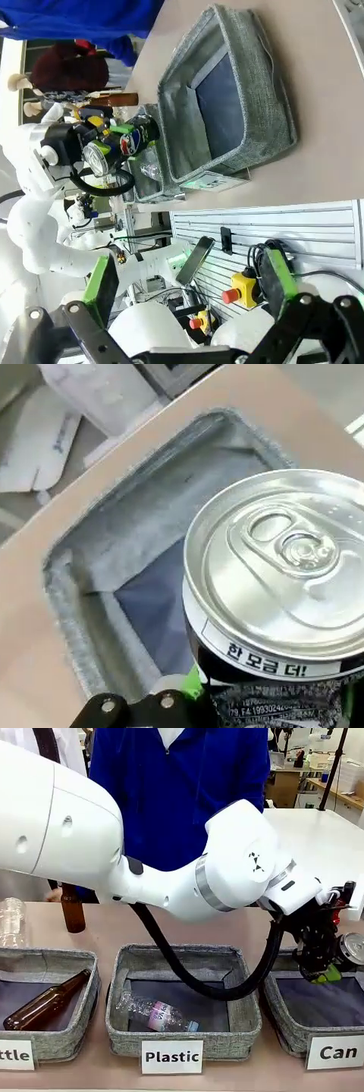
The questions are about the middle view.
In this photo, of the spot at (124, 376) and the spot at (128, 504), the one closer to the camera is the spot at (128, 504).
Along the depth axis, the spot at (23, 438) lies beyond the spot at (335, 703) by 173.8 centimeters.
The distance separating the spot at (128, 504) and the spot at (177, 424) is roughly 12.5 centimeters.
